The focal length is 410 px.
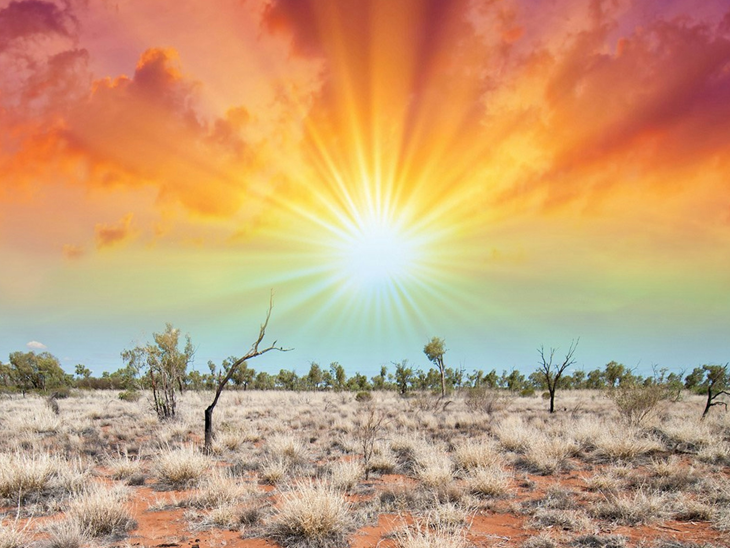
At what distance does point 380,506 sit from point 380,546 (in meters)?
2.04

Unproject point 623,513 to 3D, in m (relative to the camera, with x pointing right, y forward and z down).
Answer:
(4.68, 8.20, 4.46)

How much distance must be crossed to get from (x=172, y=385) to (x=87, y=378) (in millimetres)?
47345

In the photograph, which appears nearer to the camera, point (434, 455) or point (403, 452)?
point (434, 455)

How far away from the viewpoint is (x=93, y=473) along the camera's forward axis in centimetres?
1075

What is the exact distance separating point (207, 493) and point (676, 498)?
9.73 meters

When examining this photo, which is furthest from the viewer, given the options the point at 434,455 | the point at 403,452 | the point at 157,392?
the point at 157,392

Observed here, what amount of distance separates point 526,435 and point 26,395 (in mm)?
41735

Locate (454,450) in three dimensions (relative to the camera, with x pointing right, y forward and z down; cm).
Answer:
(284, 1411, 594)

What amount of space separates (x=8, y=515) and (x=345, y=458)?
8768 millimetres

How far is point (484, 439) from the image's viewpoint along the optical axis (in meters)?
15.1

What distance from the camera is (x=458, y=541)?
6.34 m

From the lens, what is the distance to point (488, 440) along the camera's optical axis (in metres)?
15.7

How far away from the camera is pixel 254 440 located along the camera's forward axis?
52.9 feet

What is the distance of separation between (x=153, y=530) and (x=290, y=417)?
610 inches

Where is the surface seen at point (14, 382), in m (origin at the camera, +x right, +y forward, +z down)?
(-42.53, 45.04, 13.37)

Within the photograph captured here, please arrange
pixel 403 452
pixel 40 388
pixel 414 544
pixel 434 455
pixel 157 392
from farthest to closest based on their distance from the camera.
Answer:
pixel 40 388
pixel 157 392
pixel 403 452
pixel 434 455
pixel 414 544

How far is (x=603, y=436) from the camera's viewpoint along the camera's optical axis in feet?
48.4

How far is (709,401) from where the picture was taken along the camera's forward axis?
2254cm

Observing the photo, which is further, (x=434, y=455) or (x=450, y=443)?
(x=450, y=443)

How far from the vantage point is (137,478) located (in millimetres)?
10434

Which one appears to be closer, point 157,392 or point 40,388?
point 157,392

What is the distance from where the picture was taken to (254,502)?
829 centimetres
